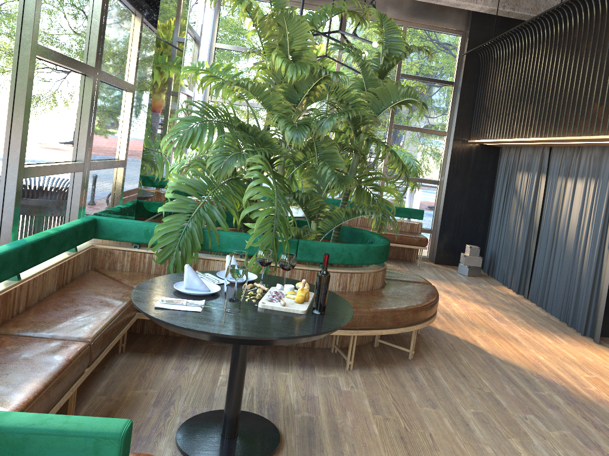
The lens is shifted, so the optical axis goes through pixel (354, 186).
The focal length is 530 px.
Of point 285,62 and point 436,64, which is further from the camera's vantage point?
point 436,64

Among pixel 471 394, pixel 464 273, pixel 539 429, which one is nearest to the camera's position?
pixel 539 429

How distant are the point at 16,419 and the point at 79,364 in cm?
138

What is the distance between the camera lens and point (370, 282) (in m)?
4.35

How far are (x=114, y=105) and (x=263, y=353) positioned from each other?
216 centimetres

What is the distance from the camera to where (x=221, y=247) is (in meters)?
4.00

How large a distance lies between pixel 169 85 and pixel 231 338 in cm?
306

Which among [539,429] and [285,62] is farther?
[285,62]

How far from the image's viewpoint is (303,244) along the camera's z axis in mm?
4089

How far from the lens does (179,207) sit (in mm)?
3864

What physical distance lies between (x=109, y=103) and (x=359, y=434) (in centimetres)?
290

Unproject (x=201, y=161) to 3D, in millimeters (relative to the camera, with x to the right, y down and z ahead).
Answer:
(-1227, -192, 4219)

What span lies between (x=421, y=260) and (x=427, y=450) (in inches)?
209

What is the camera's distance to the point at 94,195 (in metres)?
3.97

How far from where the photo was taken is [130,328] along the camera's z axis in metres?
3.97

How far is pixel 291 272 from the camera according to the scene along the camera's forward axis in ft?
13.4

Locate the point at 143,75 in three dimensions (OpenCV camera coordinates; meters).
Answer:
(-1.58, -0.83, 3.95)

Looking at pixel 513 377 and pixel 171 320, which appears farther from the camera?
pixel 513 377

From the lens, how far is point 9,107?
113 inches

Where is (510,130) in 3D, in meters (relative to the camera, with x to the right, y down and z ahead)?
(2.08, -0.74, 7.07)

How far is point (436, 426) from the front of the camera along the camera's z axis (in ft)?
10.5

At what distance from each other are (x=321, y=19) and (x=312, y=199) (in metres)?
1.84

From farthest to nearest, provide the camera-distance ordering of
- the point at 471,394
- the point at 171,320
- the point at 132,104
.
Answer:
1. the point at 132,104
2. the point at 471,394
3. the point at 171,320
